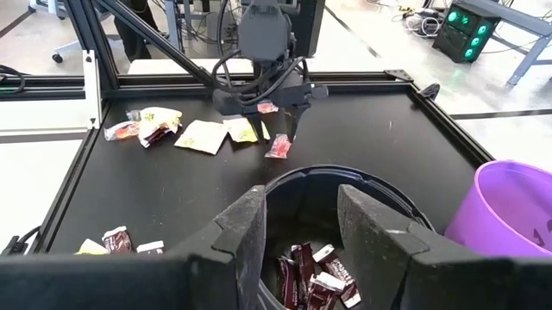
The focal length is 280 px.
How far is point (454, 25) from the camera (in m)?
3.065
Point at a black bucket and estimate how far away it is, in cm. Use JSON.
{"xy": [302, 192], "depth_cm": 32.3}
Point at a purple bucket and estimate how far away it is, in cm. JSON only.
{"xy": [501, 225], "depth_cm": 30.2}
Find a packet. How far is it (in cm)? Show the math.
Pixel: (202, 138)
Opposite edges: (184, 131), (223, 140)
Span in the image = sqrt((223 - 184)^2 + (140 - 131)^2) = 40 px
Actual span ≈ 7.7 cm
Distance = focal length * actual span / span in the image = 280 * 7.7 / 40 = 53.9 cm
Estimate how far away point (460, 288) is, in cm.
4.5
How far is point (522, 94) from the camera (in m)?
2.617
